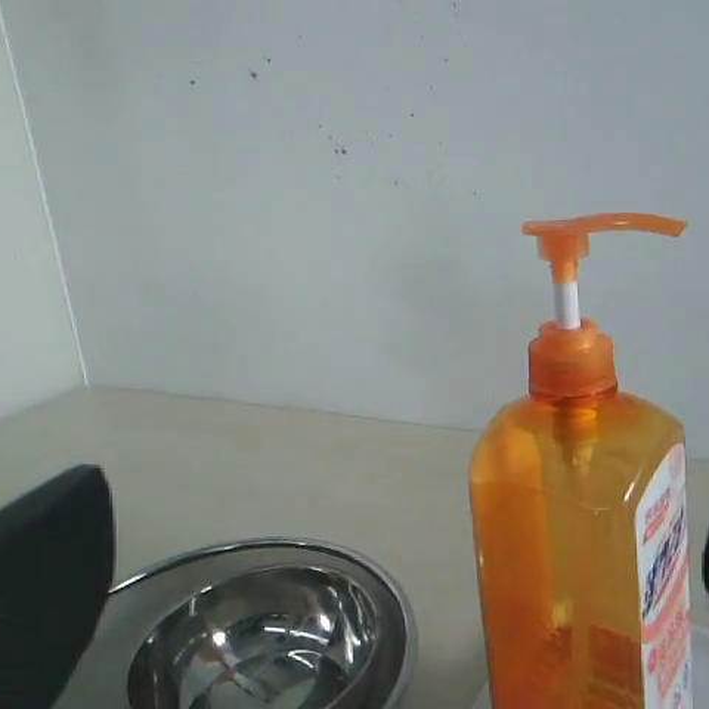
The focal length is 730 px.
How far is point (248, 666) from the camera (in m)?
0.435
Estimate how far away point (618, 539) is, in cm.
27.5
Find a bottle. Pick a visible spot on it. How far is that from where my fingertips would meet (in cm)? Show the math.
Where the fingertips would meet: at (419, 515), depth ≈ 12.0 cm
Bottle: at (573, 547), depth ≈ 28.4 cm
Forward = object depth − fingertip depth = 28.4 − 12.0 = 16.4 cm
Right of the fingertips ≈ 5.9 cm
Down from the fingertips ≈ 5.6 cm
Distance = √(forward² + right² + down²) = √(16.4² + 5.9² + 5.6²) = 18.3 cm
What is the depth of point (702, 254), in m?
0.612
